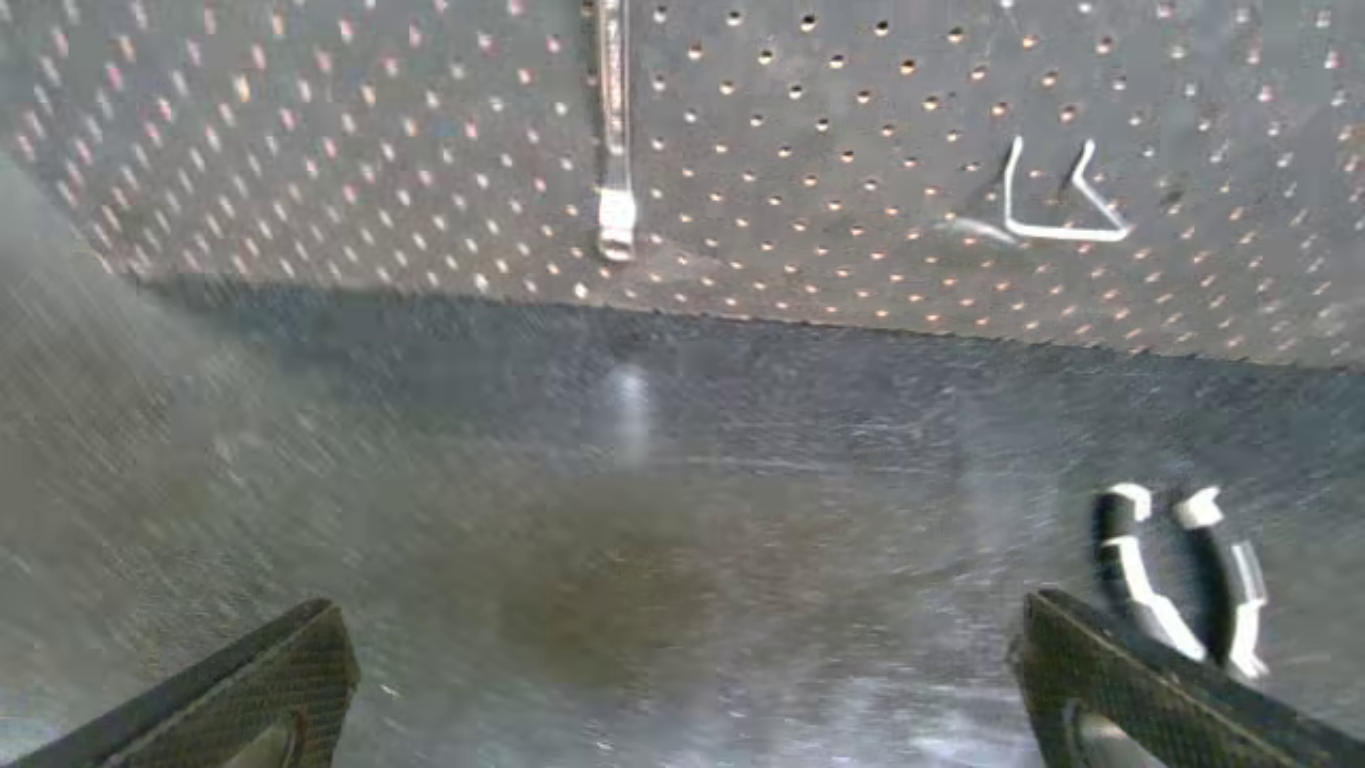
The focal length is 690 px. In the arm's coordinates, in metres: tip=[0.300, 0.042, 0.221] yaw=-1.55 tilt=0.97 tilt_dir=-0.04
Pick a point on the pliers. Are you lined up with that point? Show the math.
Pliers: at (1229, 564)
Spot straight below the gripper: (653, 719)
Error right in the image ≈ 0.258 m
Error up in the image ≈ 0.074 m
Image right, in the arm's axes = (cos(yaw), sin(yaw)) = (cos(-1.55), sin(-1.55)) = (0.021, -1.000)
Image up, in the arm's axes = (-sin(yaw), cos(yaw)) = (1.000, 0.021)
Move = error right * image right + error up * image up = 0.258 * (0.021, -1.000) + 0.074 * (1.000, 0.021) = (0.079, -0.256) m
Goal = tip + move = (0.300, 0.042) + (0.079, -0.256) = (0.379, -0.214) m
Distance to move = sqrt(0.079^2 + (-0.256)^2) = 0.268 m
Lined up (within 0.02 m)? 0.268 >= 0.02, so no
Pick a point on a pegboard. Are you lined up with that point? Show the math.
Pegboard: at (329, 146)
Spot straight below the gripper: (653, 719)
Error right in the image ≈ -0.154 m
Error up in the image ≈ 0.214 m
Image right, in the arm's axes = (cos(yaw), sin(yaw)) = (cos(-1.55), sin(-1.55)) = (0.021, -1.000)
Image up, in the arm's axes = (-sin(yaw), cos(yaw)) = (1.000, 0.021)
Move = error right * image right + error up * image up = -0.154 * (0.021, -1.000) + 0.214 * (1.000, 0.021) = (0.211, 0.158) m
Goal = tip + move = (0.300, 0.042) + (0.211, 0.158) = (0.511, 0.200) m
Distance to move = sqrt(0.211^2 + 0.158^2) = 0.264 m
Lined up (within 0.02 m)? 0.264 >= 0.02, so no
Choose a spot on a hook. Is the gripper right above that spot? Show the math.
Hook: at (1112, 235)
Spot straight below the gripper: (653, 719)
Error right in the image ≈ 0.188 m
Error up in the image ≈ 0.192 m
Image right, in the arm's axes = (cos(yaw), sin(yaw)) = (cos(-1.55), sin(-1.55)) = (0.021, -1.000)
Image up, in the arm's axes = (-sin(yaw), cos(yaw)) = (1.000, 0.021)
Move = error right * image right + error up * image up = 0.188 * (0.021, -1.000) + 0.192 * (1.000, 0.021) = (0.196, -0.184) m
Goal = tip + move = (0.300, 0.042) + (0.196, -0.184) = (0.496, -0.142) m
Distance to move = sqrt(0.196^2 + (-0.184)^2) = 0.269 m
Lined up (within 0.02 m)? 0.269 >= 0.02, so no
